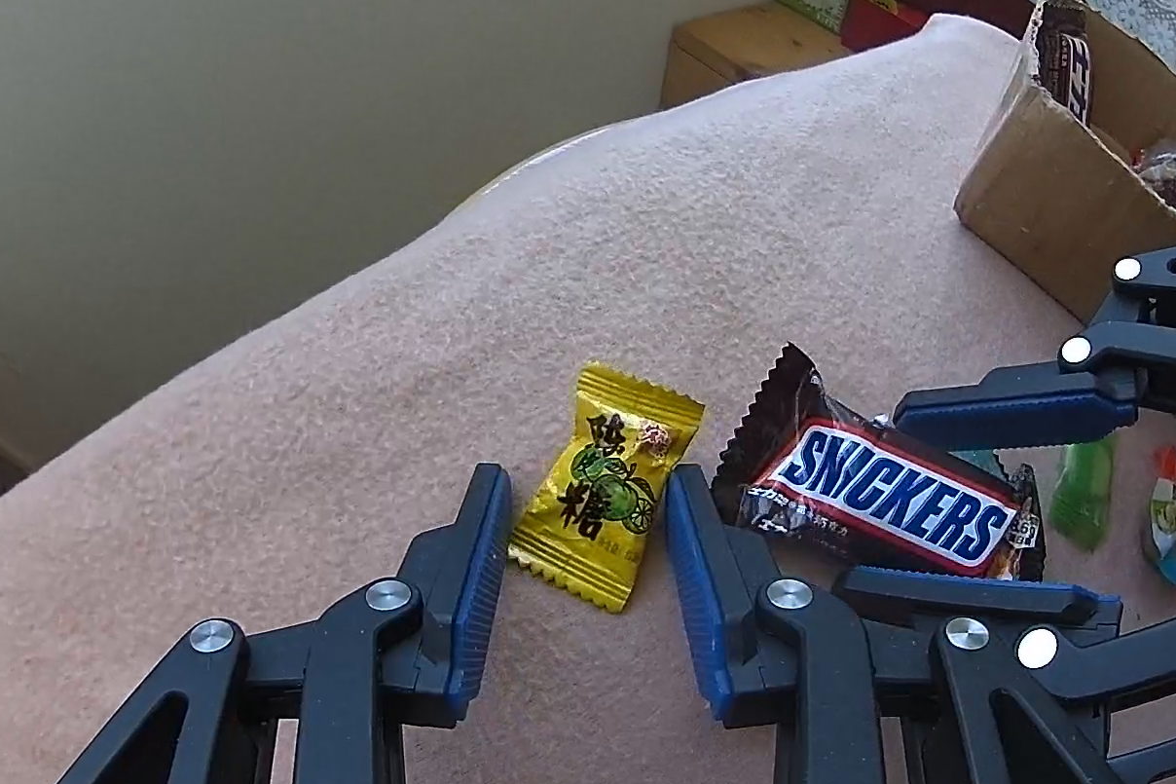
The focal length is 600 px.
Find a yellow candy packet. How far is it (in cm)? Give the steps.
Location: (580, 531)
Endpoints: (560, 588), (645, 380)
Apparent span = √((645 − 560)² + (588 − 380)²) = 225 px
Physical span ≈ 4.6 cm
Depth = focal length × physical span / apparent span = 600 × 4.6 / 225 = 12.3 cm
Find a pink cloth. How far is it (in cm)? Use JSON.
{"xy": [737, 223], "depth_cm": 16.7}
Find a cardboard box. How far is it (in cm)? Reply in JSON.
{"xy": [1046, 192], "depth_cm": 14.0}
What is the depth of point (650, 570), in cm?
11.7
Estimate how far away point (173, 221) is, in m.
0.444
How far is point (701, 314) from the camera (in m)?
0.151
